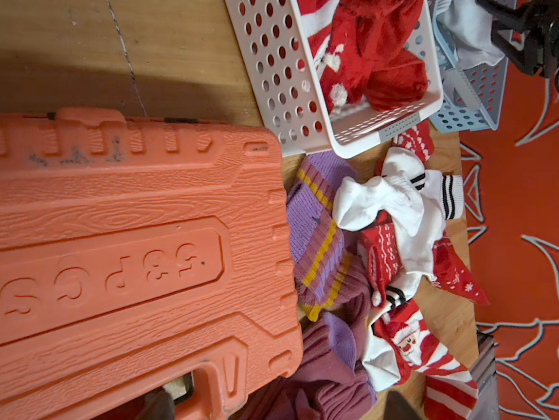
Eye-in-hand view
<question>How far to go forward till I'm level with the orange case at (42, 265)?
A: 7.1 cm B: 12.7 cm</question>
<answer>A</answer>
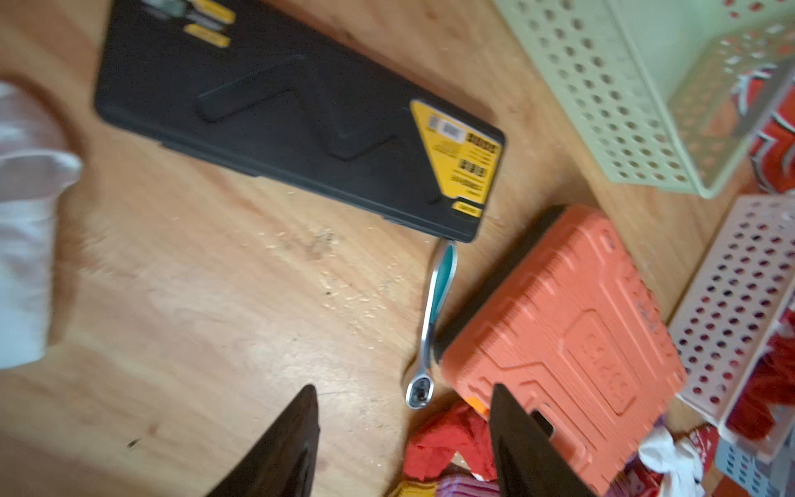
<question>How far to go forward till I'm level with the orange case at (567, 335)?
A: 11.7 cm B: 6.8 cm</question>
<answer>A</answer>
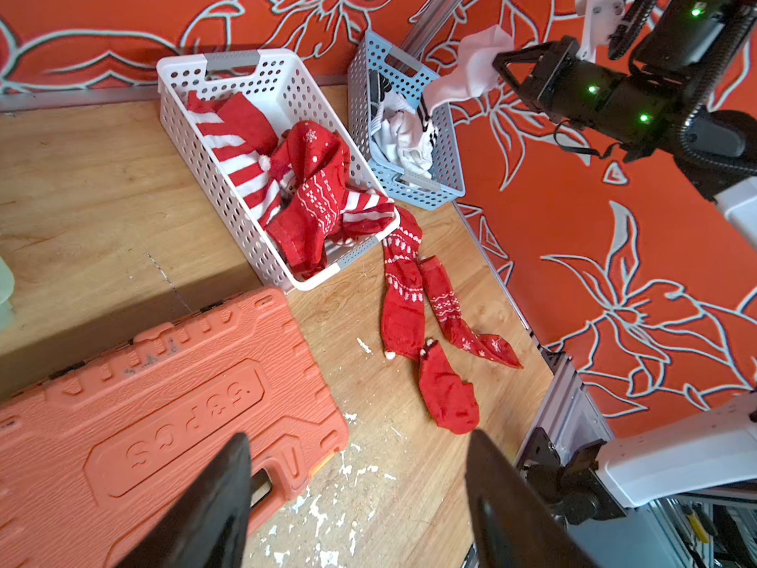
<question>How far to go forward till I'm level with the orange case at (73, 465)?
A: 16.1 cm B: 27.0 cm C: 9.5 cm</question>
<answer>C</answer>
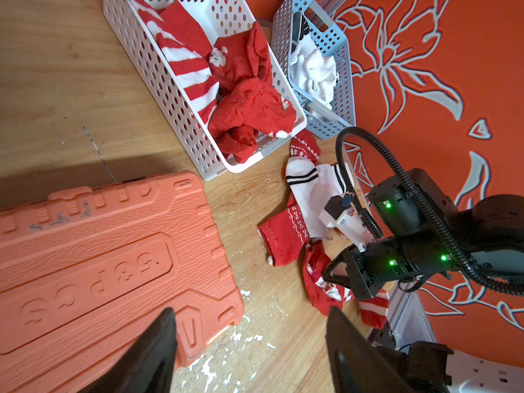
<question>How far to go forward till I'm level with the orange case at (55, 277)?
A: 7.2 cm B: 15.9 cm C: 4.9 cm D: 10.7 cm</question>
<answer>A</answer>
